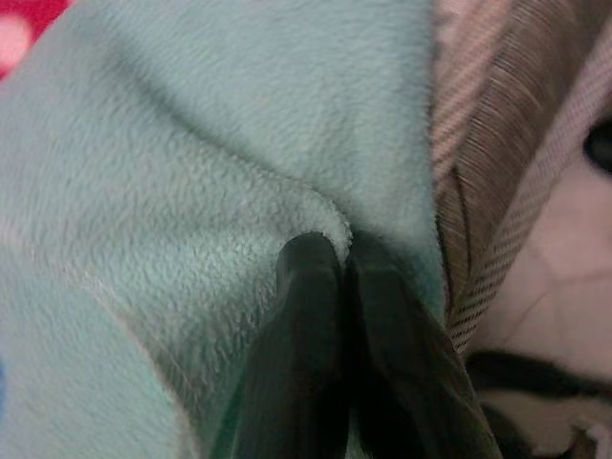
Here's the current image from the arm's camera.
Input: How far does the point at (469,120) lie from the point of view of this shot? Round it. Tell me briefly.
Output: Its depth is about 9cm.
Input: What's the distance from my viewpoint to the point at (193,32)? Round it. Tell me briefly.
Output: Close to 10cm.
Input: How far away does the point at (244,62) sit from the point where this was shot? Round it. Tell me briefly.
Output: Estimated at 9cm.
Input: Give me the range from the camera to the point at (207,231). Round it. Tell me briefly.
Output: The camera is 9cm from the point at (207,231).
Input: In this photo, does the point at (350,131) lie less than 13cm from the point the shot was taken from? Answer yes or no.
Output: Yes.
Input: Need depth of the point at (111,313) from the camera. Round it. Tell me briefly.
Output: Roughly 9cm from the viewpoint.
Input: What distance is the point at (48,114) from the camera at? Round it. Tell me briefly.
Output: Its depth is about 9cm.
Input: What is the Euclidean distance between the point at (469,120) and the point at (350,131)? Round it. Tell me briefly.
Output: Looks like 3cm.
